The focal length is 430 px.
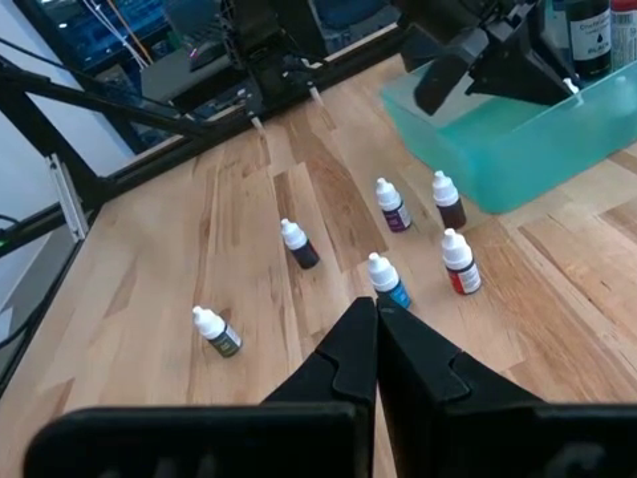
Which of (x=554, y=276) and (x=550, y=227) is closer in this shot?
(x=554, y=276)

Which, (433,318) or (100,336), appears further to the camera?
(100,336)

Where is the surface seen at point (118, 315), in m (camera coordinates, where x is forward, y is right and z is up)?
(0.457, -0.208, -0.080)

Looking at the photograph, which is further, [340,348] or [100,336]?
[100,336]

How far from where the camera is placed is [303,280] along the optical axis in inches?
14.39

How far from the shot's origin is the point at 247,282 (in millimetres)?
400

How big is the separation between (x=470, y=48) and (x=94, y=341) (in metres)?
0.424

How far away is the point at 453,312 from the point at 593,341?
80 mm

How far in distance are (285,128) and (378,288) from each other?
1.469 feet

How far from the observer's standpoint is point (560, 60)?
0.323 m

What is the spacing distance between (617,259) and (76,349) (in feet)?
1.558

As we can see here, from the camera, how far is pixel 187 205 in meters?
0.601

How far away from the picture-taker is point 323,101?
26.89 inches

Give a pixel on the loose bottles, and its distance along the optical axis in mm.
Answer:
(386, 280), 276 mm

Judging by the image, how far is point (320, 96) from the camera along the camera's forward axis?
70.6cm

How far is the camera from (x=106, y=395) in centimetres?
36.5

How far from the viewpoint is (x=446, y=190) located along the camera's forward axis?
1.022 ft

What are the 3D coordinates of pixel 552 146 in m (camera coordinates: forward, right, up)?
(0.292, 0.164, 0.065)

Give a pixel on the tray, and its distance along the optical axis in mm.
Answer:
[569, 148], 297 mm
